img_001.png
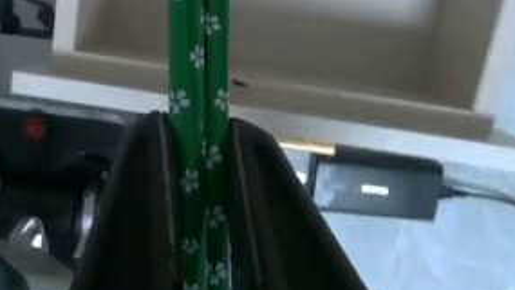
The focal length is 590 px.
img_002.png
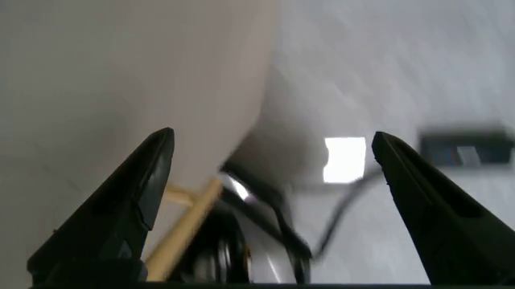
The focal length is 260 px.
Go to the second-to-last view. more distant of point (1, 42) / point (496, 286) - Point (496, 286).
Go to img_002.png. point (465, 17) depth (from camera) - 64.9 cm.
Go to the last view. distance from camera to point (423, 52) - 69.3 cm.
